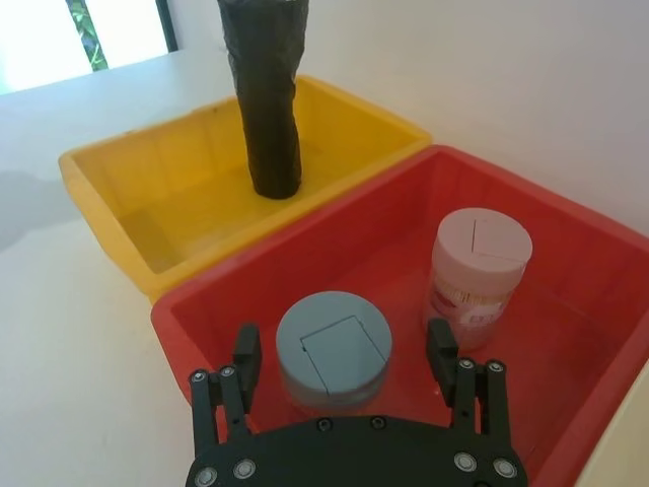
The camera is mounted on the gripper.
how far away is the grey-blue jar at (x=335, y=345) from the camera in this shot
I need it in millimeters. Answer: approximately 169 mm
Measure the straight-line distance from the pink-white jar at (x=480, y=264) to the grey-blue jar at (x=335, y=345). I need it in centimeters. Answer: approximately 8.9 cm
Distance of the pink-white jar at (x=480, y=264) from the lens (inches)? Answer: approximately 8.0 in
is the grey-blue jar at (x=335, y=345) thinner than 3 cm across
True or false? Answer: false
